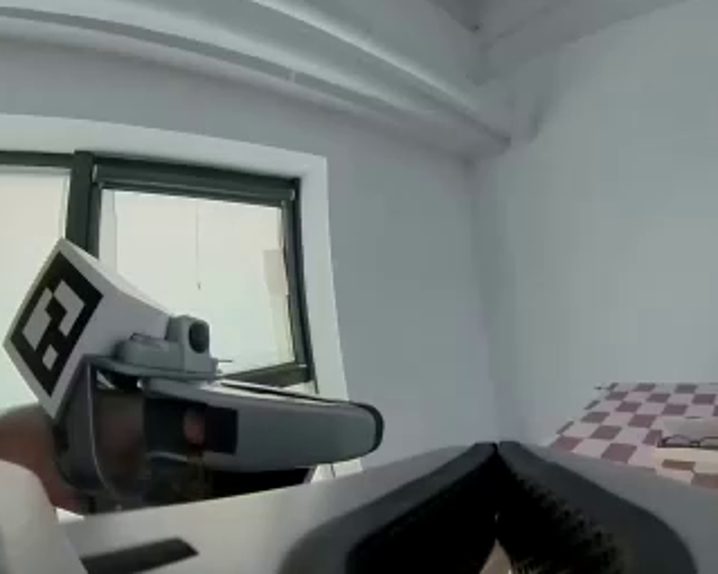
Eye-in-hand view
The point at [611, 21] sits 1.2m from the camera.
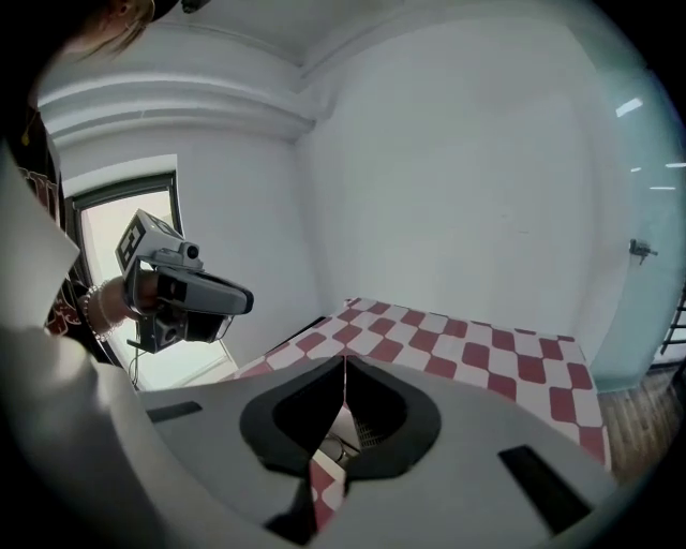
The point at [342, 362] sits 0.1m from the camera.
